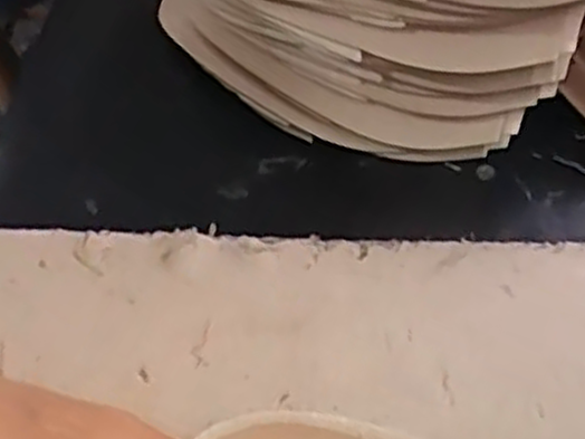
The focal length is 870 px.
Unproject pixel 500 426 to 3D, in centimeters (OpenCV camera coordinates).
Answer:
(6.4, 6.4, 26.4)

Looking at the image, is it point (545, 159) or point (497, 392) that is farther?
point (545, 159)

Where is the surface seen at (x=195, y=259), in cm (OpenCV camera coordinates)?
(-3.3, 1.4, 31.0)

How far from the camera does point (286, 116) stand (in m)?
0.37

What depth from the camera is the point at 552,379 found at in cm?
27.3

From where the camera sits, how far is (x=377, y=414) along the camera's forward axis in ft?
0.88

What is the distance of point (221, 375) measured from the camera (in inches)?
11.18

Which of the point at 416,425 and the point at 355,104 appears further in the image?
the point at 355,104

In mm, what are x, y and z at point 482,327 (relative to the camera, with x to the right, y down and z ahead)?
(64, 36, 287)

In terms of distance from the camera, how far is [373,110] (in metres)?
0.36

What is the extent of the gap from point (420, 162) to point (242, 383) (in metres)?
0.13

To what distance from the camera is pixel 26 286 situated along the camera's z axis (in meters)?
0.31

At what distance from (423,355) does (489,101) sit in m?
0.11

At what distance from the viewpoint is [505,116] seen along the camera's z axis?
348 millimetres

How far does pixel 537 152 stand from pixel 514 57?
0.06 m

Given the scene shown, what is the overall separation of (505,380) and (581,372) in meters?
0.03

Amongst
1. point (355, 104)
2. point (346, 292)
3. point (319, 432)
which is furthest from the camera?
point (355, 104)

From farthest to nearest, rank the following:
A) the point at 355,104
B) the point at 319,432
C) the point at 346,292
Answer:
the point at 355,104, the point at 346,292, the point at 319,432

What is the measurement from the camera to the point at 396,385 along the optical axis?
0.28 m

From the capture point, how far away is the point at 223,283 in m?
0.30

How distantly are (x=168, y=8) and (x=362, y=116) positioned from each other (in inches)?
4.43

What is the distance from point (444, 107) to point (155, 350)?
148mm

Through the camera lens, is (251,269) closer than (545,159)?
Yes
